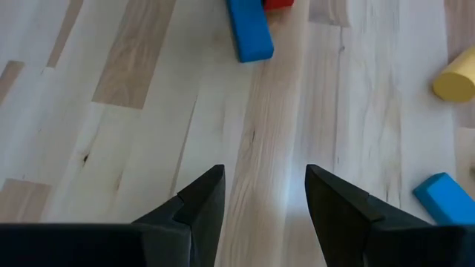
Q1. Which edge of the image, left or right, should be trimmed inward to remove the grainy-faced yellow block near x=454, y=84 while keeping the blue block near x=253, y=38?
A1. right

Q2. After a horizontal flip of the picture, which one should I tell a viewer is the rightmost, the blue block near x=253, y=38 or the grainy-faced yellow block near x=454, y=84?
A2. the blue block

